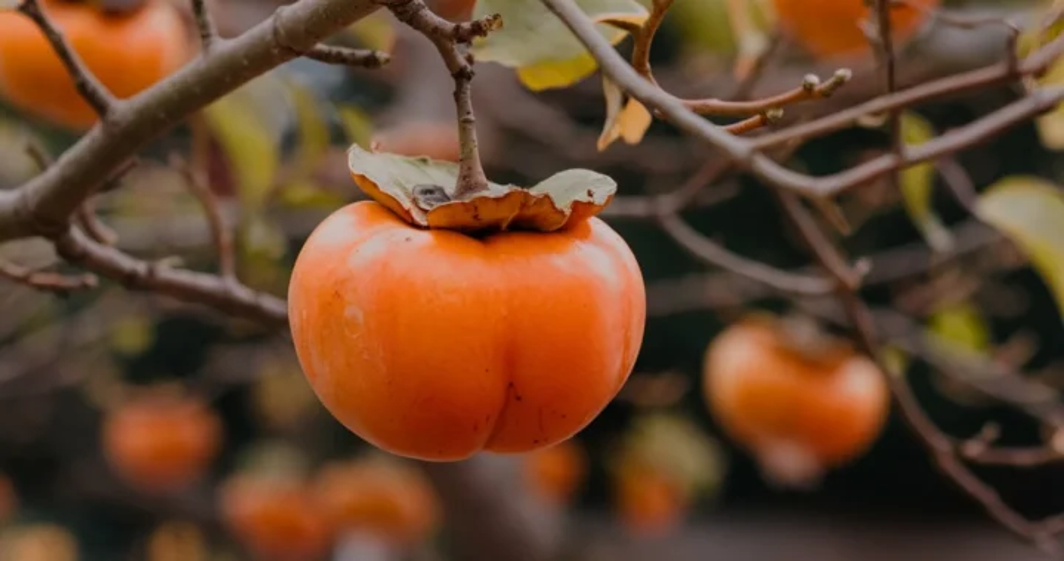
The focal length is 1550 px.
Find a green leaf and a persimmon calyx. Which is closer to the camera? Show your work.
Green leaf: at (922, 186), depth ≈ 53.4 cm
Persimmon calyx: at (481, 207), depth ≈ 32.9 cm
Comparison: 32.9 < 53.4
Closer to the camera: persimmon calyx
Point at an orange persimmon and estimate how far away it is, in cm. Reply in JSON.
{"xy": [463, 331], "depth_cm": 31.7}
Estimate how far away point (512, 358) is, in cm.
32.7
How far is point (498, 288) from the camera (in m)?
0.322
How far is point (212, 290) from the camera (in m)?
0.477
